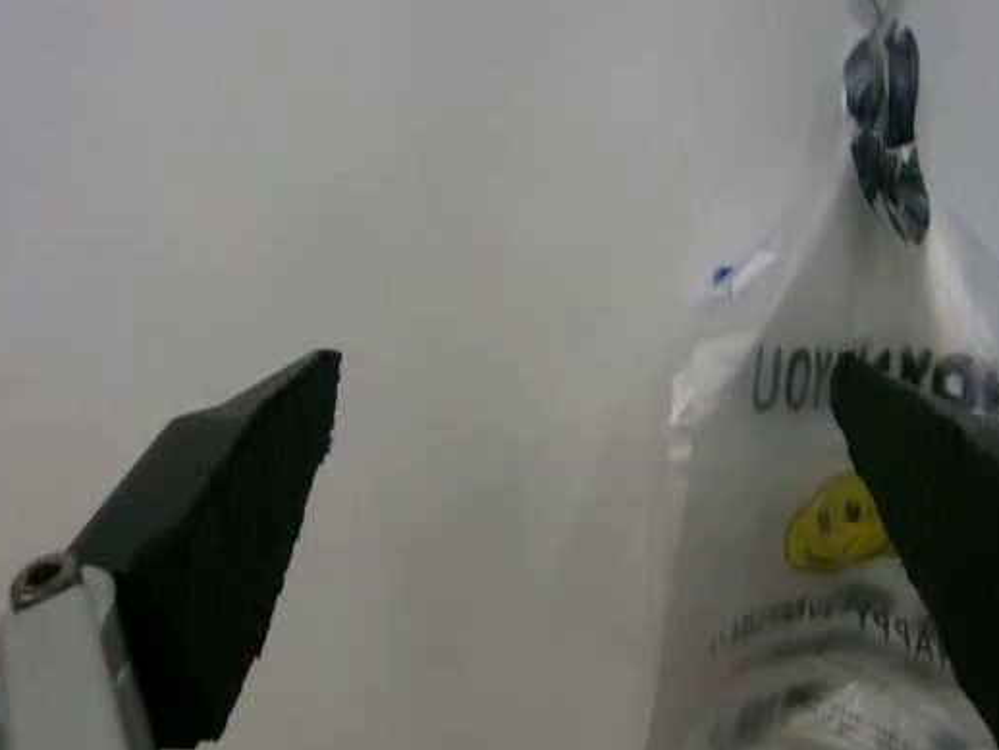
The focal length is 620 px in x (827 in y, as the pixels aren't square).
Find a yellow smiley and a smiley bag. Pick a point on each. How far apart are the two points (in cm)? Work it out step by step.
Yellow smiley: at (836, 531), depth ≈ 44.7 cm
Smiley bag: at (801, 658), depth ≈ 46.8 cm
Difference across the image ≈ 7.8 cm
Depth difference = 46.8 - 44.7 = 2.1 cm
Total distance = √(difference across the image² + depth difference²) = √(7.8² + 2.1²) = 8.1 cm
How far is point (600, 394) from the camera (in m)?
0.435
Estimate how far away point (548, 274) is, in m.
0.421
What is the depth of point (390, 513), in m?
0.433
